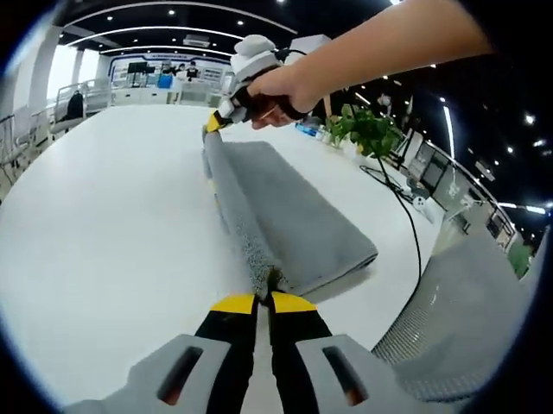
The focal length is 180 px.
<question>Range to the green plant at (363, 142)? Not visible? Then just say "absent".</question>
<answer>Depth: 72.9 centimetres.</answer>
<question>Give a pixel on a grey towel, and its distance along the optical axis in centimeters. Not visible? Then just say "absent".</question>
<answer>(289, 220), 22.8 centimetres</answer>
